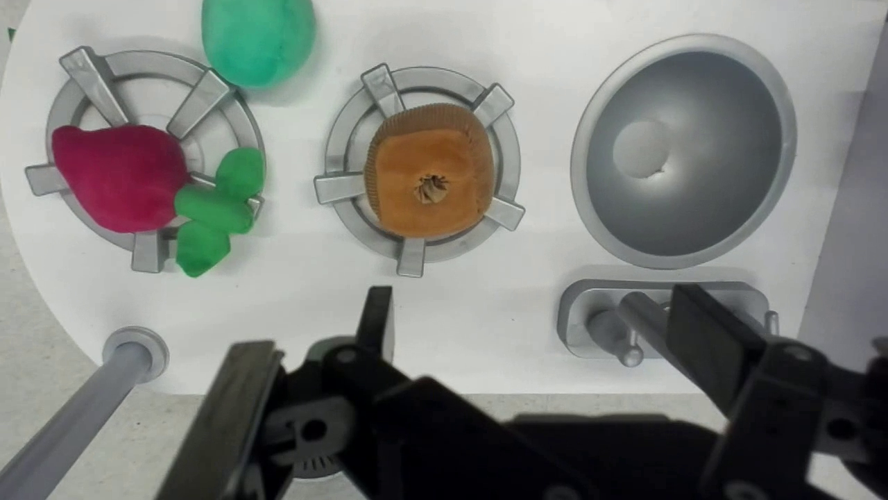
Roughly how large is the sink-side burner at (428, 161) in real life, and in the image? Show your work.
Physical size ≈ 14.1 cm
Edge pixels: (397, 274), (454, 72)
Size in the image = √((454 - 397)² + (274 - 72)²) = 210 px
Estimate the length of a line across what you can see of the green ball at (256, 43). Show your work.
Physical size ≈ 5.8 cm
Edge pixels: (203, 43), (313, 43)
Size in the image = 313 - 203 = 110 px
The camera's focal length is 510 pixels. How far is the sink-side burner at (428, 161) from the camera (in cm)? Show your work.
Depth = focal length · physical size / size in the image = 510 · 14.1 / 210 = 34.2 cm
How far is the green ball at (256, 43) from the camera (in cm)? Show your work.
Depth = focal length · physical size / size in the image = 510 · 5.8 / 110 = 26.9 cm
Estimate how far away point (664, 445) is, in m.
0.090
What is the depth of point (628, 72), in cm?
34.5
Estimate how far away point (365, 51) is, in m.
0.328
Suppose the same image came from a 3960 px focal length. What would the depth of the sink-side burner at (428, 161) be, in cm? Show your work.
Depth = focal length · physical size / size in the image = 3960 · 14.1 / 210 = 265.9 cm
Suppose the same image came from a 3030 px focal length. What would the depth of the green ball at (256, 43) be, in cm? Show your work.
Depth = focal length · physical size / size in the image = 3030 · 5.8 / 110 = 159.8 cm
